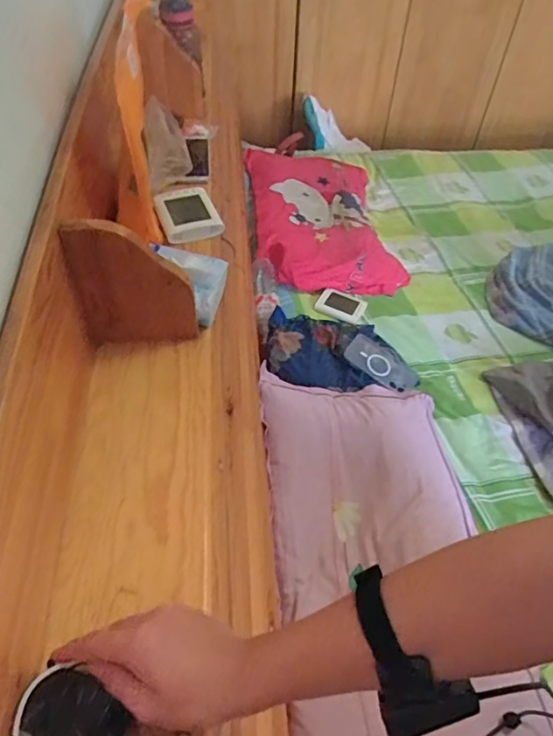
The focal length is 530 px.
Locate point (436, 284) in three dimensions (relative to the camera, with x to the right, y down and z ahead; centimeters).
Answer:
(43.3, -22.7, 143.3)

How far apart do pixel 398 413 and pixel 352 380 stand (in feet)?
0.410

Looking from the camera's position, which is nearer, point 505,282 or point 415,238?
point 505,282

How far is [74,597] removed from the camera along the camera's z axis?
0.493 meters

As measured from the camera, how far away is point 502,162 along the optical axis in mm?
1733

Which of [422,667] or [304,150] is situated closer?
[422,667]

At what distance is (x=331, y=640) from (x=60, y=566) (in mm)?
280

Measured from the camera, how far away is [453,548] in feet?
1.230

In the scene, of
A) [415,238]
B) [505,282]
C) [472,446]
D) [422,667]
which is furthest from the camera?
[415,238]

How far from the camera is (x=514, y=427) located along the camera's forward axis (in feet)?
3.684

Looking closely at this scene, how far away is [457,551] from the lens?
0.372 metres

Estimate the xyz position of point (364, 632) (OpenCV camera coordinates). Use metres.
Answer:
(0.061, 0.184, 0.368)

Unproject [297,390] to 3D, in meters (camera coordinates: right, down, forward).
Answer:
(0.042, 0.044, 1.041)

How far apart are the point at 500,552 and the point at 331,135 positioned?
1854mm

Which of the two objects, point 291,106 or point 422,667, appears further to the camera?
point 291,106

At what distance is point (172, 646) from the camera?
387 millimetres

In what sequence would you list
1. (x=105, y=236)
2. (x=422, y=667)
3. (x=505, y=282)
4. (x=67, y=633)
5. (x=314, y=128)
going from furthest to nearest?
1. (x=314, y=128)
2. (x=505, y=282)
3. (x=105, y=236)
4. (x=67, y=633)
5. (x=422, y=667)

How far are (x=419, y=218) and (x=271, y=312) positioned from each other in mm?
676

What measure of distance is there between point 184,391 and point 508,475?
2.419ft

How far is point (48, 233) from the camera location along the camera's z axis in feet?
1.716

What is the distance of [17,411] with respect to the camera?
443 mm

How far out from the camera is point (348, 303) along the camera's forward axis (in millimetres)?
1345

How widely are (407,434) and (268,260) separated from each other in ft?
1.834
